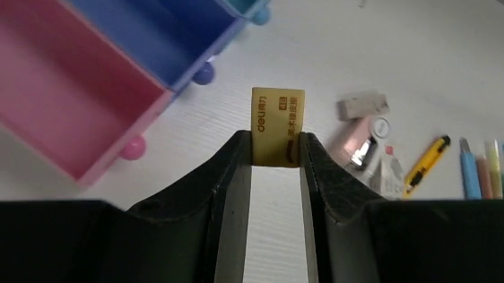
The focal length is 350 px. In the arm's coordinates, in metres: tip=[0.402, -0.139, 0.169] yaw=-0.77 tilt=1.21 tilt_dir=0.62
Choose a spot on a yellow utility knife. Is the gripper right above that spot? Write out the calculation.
Yellow utility knife: at (427, 162)
Spot straight below the gripper: (275, 139)
Offset right in the picture ≈ 0.249 m
Offset up in the picture ≈ 0.016 m (measured in the arm's xy plane; from this camera angle, the point appears below the landing spot)
Picture right, in the arm's axes = (cos(yaw), sin(yaw)) = (cos(-0.77), sin(-0.77)) = (0.718, -0.696)
Picture up, in the arm's axes = (-sin(yaw), cos(yaw)) = (0.696, 0.718)
Move = offset right · picture right + offset up · picture up = 0.249 · (0.718, -0.696) + 0.016 · (0.696, 0.718) = (0.190, -0.162) m
Goal = tip + move = (0.402, -0.139) + (0.190, -0.162) = (0.592, -0.301) m
Length of the move = √(0.190² + (-0.162)²) = 0.250 m
Lined up (within 0.02 m)? 0.250 ≥ 0.02, so no
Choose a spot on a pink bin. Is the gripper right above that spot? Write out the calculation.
Pink bin: at (76, 99)
Spot straight below the gripper: (275, 139)
Offset right in the picture ≈ -0.095 m
Offset up in the picture ≈ 0.047 m
Picture right, in the arm's axes = (cos(yaw), sin(yaw)) = (cos(-0.77), sin(-0.77)) = (0.718, -0.696)
Picture up, in the arm's axes = (-sin(yaw), cos(yaw)) = (0.696, 0.718)
Move = offset right · picture right + offset up · picture up = -0.095 · (0.718, -0.696) + 0.047 · (0.696, 0.718) = (-0.035, 0.100) m
Goal = tip + move = (0.402, -0.139) + (-0.035, 0.100) = (0.367, -0.039) m
Length of the move = √((-0.035)² + 0.100²) = 0.106 m
Lined up (within 0.02 m)? 0.106 ≥ 0.02, so no
